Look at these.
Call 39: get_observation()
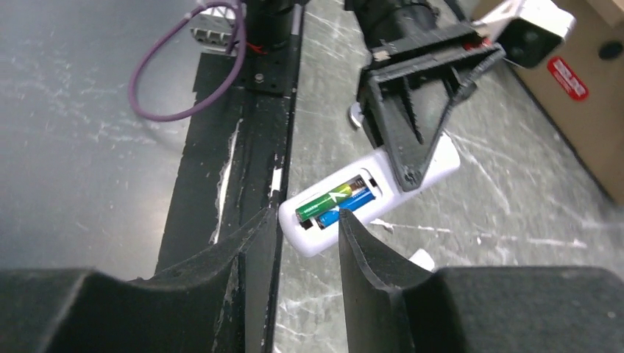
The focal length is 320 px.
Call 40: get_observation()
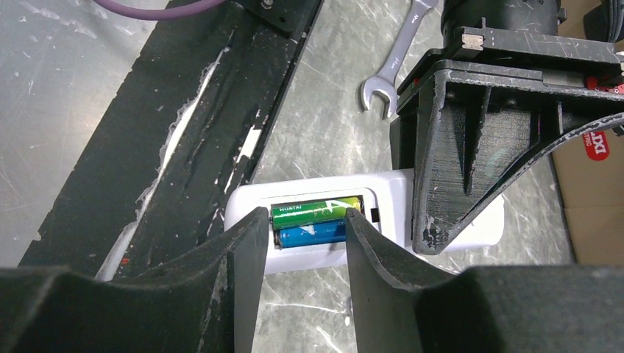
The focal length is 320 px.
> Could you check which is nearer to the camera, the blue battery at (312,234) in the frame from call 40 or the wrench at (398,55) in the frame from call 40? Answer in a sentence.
The nearer one is the blue battery.
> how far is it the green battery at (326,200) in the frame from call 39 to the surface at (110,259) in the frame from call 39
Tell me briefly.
About 0.235 meters apart.
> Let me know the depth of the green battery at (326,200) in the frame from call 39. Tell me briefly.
About 0.225 meters from the camera.
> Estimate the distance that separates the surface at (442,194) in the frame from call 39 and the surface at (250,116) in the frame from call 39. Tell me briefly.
roughly 0.275 meters
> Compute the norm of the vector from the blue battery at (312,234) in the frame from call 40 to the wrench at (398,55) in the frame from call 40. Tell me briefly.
Estimated: 0.306 meters.
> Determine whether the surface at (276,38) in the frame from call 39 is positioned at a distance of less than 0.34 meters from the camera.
no
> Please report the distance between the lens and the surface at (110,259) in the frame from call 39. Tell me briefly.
0.311 meters, roughly.
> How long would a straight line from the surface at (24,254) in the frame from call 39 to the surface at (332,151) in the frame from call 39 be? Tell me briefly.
approx 0.335 meters
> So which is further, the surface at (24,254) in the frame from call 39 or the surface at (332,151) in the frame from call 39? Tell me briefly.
Farther: the surface at (332,151) in the frame from call 39
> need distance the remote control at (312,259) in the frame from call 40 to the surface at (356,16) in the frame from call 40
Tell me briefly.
roughly 0.319 meters
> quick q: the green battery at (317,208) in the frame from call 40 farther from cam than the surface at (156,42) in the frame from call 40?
no
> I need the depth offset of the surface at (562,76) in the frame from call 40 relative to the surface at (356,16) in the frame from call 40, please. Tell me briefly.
Estimated -0.220 meters.
